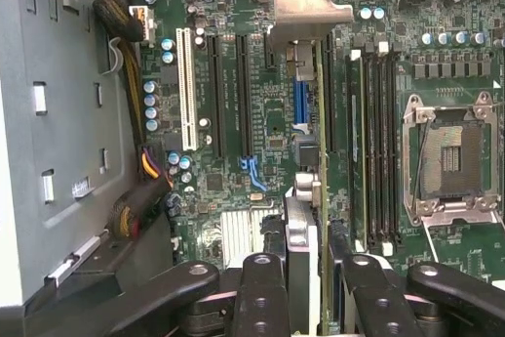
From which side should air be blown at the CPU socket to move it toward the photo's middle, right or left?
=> right
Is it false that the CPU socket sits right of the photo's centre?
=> no
